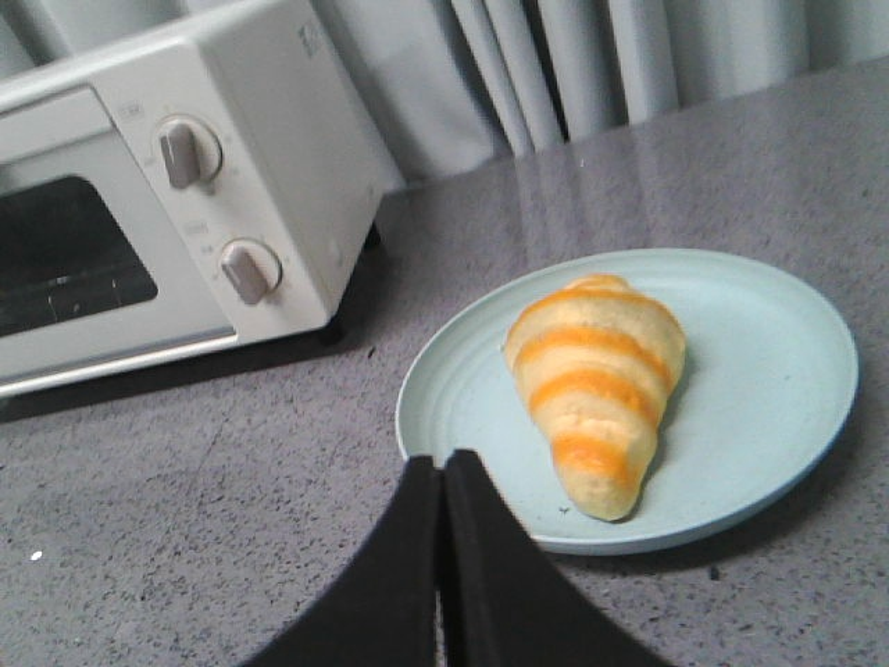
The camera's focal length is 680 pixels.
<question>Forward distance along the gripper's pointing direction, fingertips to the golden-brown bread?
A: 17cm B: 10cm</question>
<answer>A: 17cm</answer>
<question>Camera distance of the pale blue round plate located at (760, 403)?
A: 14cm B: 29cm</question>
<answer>B: 29cm</answer>
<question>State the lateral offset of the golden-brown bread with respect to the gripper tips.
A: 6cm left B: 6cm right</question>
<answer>B: 6cm right</answer>
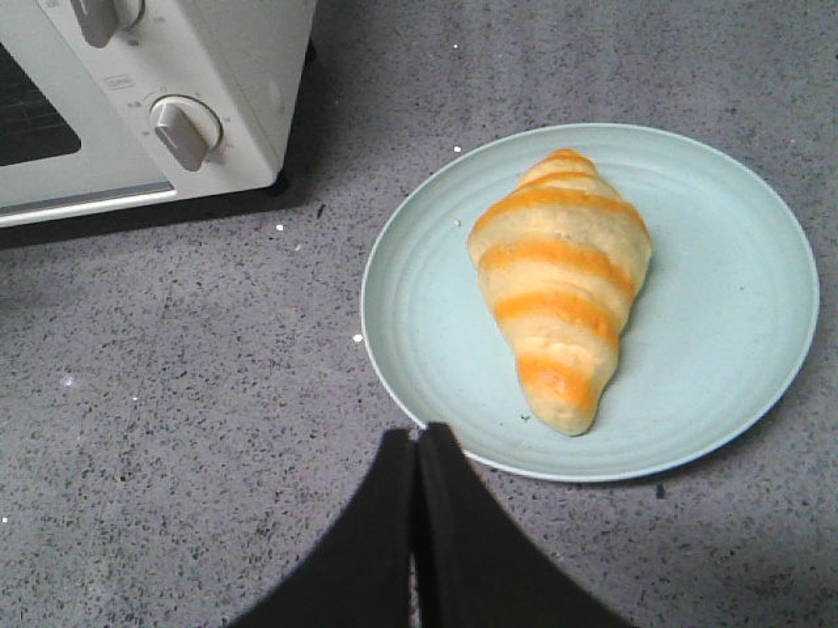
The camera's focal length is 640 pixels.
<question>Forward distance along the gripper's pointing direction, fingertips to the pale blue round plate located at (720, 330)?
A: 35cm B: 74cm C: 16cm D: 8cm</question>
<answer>C: 16cm</answer>
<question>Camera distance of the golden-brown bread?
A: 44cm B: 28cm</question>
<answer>B: 28cm</answer>
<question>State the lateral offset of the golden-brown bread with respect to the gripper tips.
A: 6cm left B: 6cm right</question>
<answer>B: 6cm right</answer>
